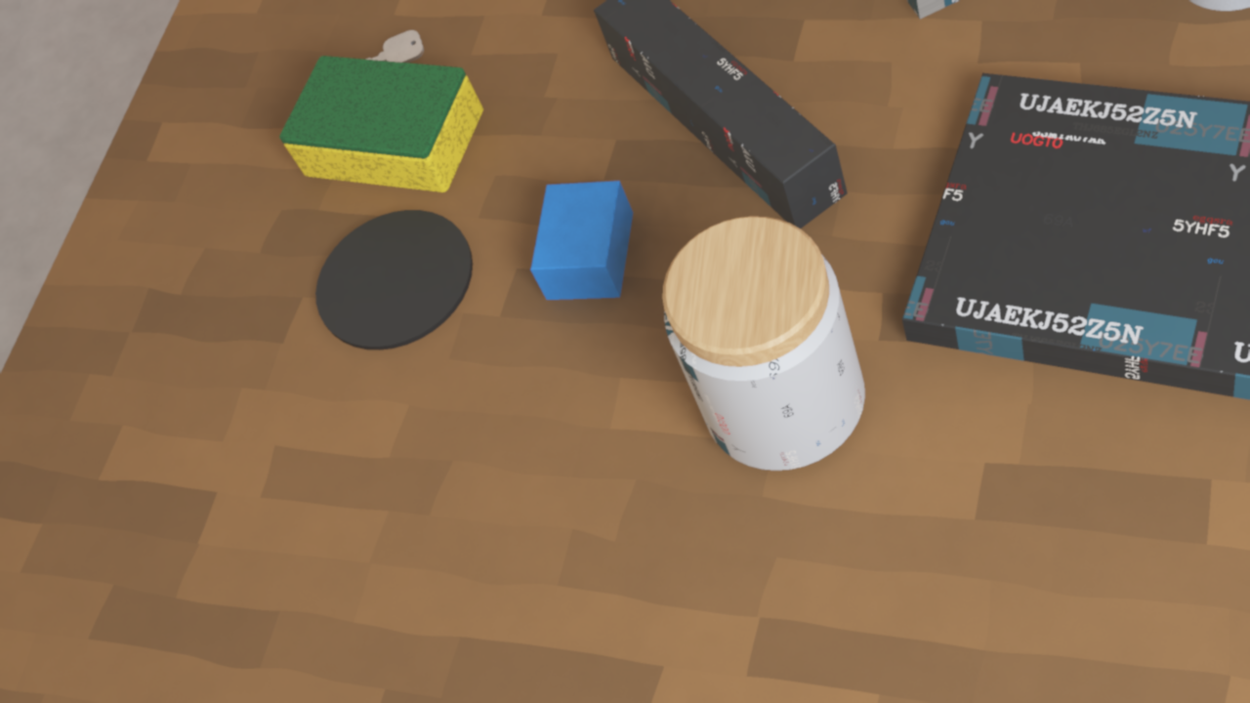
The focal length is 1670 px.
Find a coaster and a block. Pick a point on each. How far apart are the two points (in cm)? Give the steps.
Coaster: at (394, 279), depth: about 99.6 cm
Block: at (582, 240), depth: about 93.9 cm
Offset across the image: about 11.5 cm
Depth offset = 99.6 - 93.9 = 5.7 cm
Straight-line distance = sqrt(offset across the image^2 + depth offset^2) = sqrt(11.5^2 + 5.7^2) = 12.8 cm
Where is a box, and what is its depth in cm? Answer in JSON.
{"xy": [726, 106], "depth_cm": 94.5}
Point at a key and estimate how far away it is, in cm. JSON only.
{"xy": [401, 48], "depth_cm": 110.0}
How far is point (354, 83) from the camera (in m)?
1.041
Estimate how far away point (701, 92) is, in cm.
95.5
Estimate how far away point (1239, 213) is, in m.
0.852
